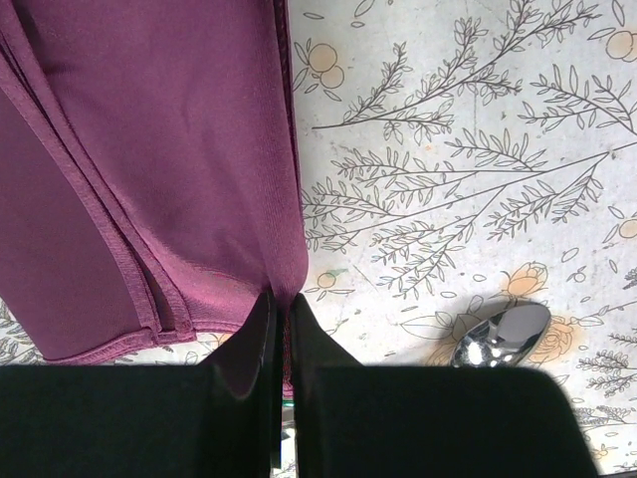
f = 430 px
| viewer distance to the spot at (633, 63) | 16.1cm |
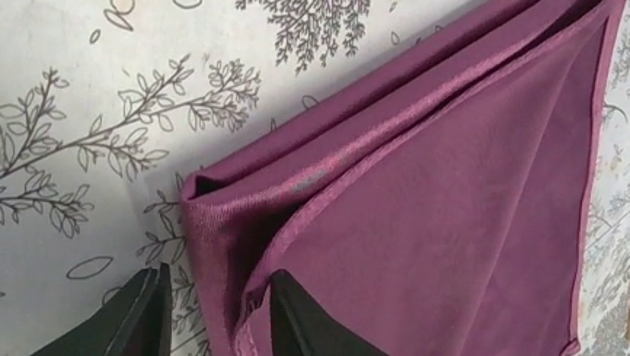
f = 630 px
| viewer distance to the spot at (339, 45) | 18.0cm |
